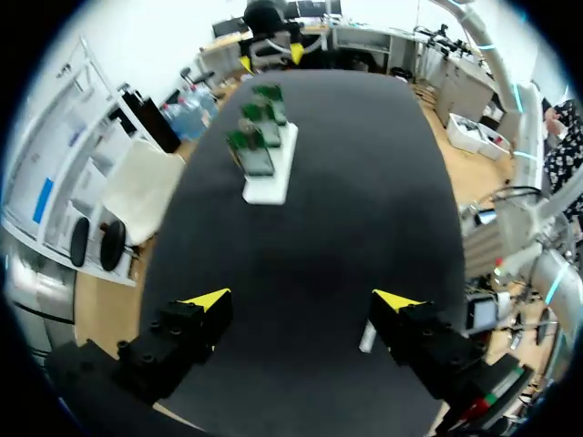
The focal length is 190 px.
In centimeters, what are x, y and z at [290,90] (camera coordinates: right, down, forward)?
(-3.5, -44.8, 53.8)

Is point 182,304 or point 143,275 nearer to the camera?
point 182,304

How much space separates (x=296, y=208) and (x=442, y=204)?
309 mm

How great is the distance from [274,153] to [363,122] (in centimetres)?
25.0

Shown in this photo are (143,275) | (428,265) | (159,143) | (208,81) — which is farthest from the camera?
(208,81)

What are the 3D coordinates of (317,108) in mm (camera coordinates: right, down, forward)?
(49, -323, 475)

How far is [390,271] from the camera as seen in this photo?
0.944ft

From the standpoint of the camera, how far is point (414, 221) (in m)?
0.317

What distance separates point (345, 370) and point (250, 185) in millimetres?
385

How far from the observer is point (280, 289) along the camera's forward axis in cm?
29.7

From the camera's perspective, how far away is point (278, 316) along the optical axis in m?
0.279

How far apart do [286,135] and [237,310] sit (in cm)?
38.8

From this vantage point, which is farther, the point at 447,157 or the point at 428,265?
the point at 447,157

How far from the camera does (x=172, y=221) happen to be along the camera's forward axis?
373 mm

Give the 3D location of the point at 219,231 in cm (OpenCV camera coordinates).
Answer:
(-15.9, 1.8, 35.1)

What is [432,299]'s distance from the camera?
0.256 metres

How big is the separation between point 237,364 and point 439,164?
601 mm

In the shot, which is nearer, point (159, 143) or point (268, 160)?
point (268, 160)

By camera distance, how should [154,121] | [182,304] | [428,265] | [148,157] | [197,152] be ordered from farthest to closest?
[154,121]
[148,157]
[197,152]
[428,265]
[182,304]

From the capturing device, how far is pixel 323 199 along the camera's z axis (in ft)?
1.162

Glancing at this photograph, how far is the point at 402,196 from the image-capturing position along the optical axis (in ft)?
1.116

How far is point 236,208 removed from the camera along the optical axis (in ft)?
1.205

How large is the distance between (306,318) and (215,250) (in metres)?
0.205
